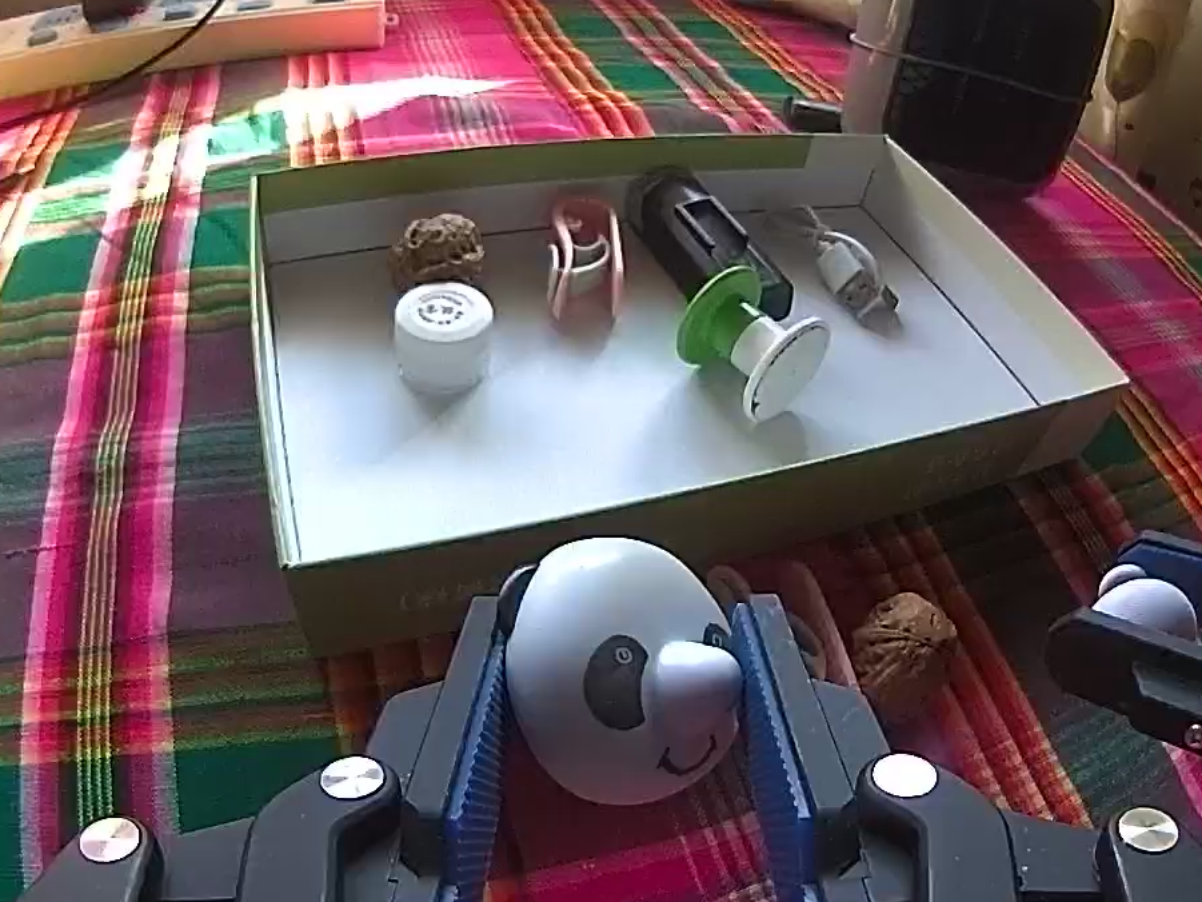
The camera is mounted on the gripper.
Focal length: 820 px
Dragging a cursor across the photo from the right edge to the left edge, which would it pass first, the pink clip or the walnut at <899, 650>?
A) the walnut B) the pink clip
A)

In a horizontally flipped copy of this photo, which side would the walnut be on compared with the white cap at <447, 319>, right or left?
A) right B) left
B)

